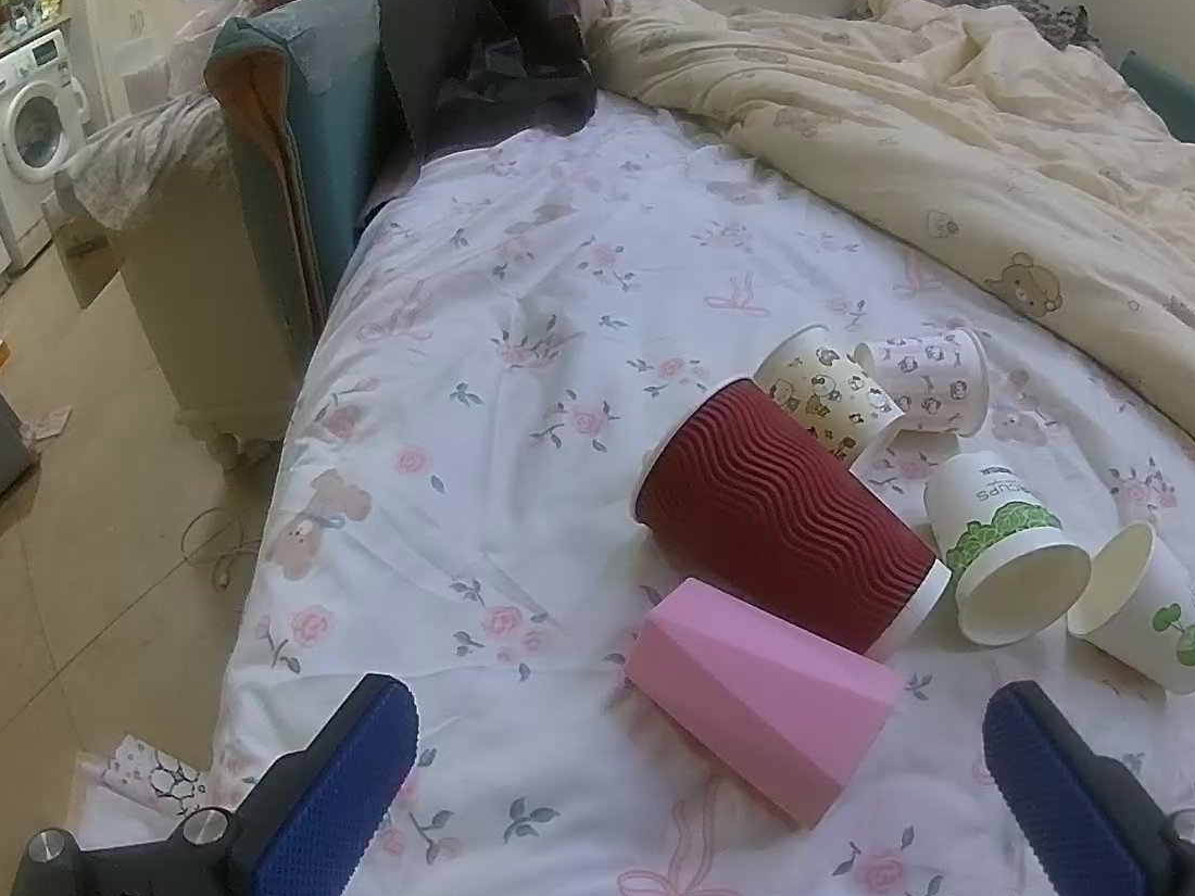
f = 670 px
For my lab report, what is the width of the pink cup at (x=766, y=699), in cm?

about 5.9 cm

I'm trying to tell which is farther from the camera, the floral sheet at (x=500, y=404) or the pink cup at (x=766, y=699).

the floral sheet

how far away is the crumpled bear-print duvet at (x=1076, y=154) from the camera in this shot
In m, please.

about 0.708 m

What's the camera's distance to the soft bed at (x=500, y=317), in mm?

about 422 mm

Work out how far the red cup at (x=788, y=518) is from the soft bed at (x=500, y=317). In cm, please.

about 25.8 cm

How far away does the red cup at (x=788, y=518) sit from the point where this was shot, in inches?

about 10.8 in

